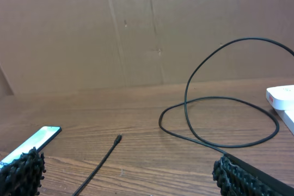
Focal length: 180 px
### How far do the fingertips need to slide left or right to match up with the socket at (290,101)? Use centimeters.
right by 29.4 cm

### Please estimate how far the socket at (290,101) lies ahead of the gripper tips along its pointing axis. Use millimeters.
227 mm

